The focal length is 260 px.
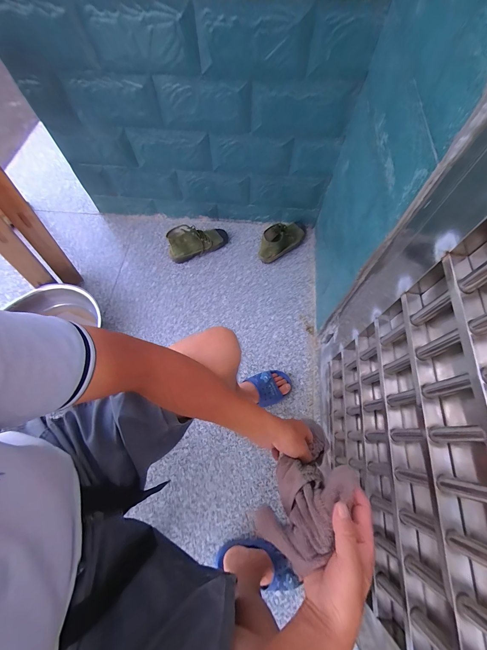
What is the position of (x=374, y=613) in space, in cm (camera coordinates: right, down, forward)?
(20.8, 45.9, 41.2)

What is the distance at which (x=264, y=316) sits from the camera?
38.99 inches

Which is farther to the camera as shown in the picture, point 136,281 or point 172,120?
point 136,281

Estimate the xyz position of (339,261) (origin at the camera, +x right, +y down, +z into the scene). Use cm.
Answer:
(28.1, -18.7, 76.1)

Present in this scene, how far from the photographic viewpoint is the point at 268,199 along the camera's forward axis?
107.3 cm

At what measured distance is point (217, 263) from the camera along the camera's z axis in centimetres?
109.3

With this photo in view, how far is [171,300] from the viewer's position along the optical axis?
39.59 inches

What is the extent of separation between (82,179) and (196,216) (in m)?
0.451

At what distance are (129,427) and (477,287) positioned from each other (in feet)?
1.610

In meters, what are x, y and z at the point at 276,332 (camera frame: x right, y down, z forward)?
(0.123, 0.028, 0.962)

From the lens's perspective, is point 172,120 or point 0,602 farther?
point 172,120

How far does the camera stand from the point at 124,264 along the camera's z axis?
1.058 m

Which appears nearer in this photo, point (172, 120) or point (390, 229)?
point (390, 229)

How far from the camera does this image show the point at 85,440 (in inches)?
15.42

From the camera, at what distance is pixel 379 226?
1.707ft

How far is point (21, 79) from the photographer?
66.1 cm

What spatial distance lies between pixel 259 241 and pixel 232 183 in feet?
0.814

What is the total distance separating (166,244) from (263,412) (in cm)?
91.5

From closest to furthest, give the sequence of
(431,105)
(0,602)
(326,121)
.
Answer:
(0,602) → (431,105) → (326,121)

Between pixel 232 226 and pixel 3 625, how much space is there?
3.966 feet

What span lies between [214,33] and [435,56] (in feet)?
1.826

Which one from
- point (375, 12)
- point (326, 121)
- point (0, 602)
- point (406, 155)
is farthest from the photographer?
point (326, 121)

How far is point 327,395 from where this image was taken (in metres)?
0.785
